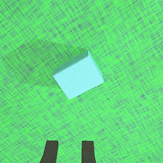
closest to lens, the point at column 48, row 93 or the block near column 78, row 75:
The block near column 78, row 75
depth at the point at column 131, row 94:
302 millimetres
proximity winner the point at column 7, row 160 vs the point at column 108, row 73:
The point at column 108, row 73
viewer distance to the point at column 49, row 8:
254 millimetres
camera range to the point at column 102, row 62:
282 millimetres
